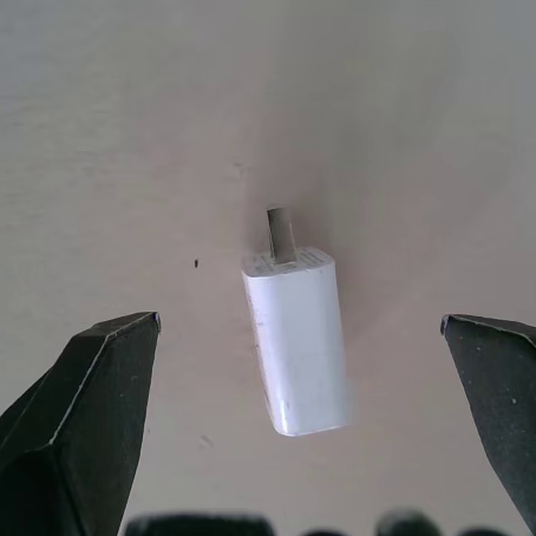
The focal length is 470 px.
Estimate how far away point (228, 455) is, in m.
0.155
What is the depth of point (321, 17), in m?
0.123
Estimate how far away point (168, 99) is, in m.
0.127
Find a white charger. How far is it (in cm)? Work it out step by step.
Position in the image: (289, 282)
Edge pixels: (281, 208), (309, 433)
Span in pixels = √((309 - 281)² + (433 - 208)²) = 227 px
Physical span ≈ 6.2 cm
Depth = focal length · physical span / span in pixels = 470 · 6.2 / 227 = 12.8 cm
